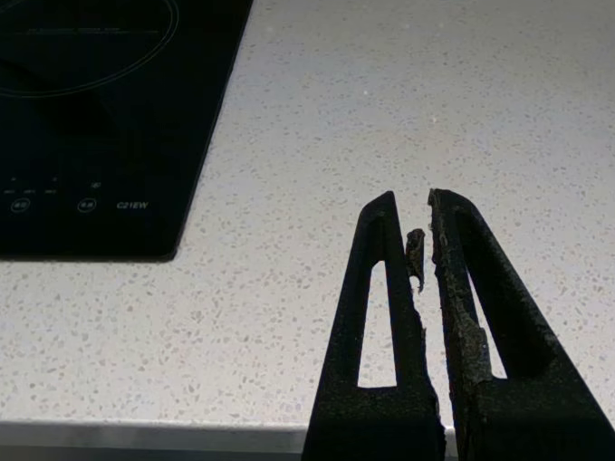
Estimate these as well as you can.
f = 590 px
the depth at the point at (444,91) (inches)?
17.9 inches or so.
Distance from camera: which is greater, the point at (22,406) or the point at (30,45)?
The farther one is the point at (30,45).
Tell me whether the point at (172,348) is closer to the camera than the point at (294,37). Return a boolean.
true
